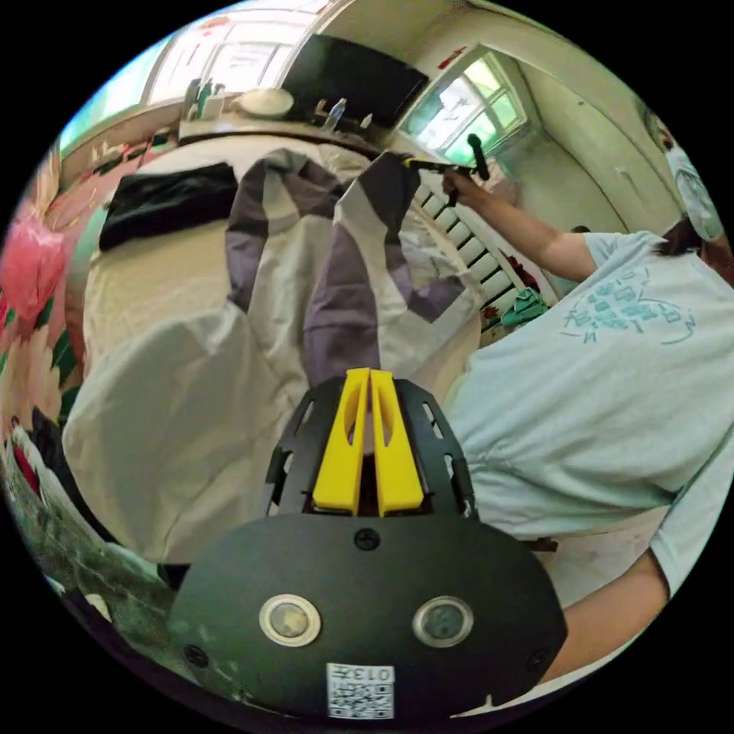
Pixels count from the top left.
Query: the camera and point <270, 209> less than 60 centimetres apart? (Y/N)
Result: Y
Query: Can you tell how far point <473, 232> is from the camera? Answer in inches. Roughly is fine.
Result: 38 inches
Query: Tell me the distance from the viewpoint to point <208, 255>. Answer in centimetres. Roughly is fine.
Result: 27 centimetres
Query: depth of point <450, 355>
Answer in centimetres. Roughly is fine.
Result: 48 centimetres
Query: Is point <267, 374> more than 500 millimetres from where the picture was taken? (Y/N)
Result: N
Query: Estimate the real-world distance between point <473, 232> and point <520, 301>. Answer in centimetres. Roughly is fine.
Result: 46 centimetres
